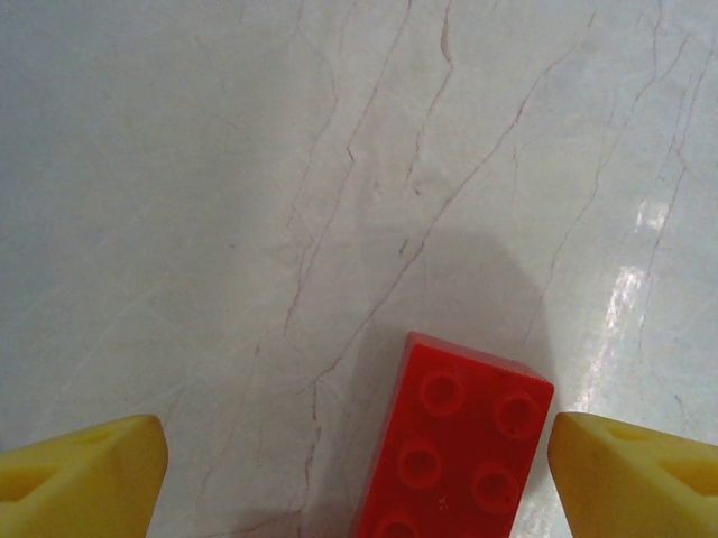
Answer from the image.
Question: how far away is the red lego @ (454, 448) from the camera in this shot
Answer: ~9.4 centimetres

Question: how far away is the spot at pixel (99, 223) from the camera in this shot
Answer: ~12.0 centimetres

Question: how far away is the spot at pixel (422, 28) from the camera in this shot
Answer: ~11.3 centimetres

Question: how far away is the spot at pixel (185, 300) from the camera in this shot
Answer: ~11.9 centimetres

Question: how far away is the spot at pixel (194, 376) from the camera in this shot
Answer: ~11.9 centimetres

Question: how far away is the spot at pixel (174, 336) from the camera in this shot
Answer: ~11.9 centimetres

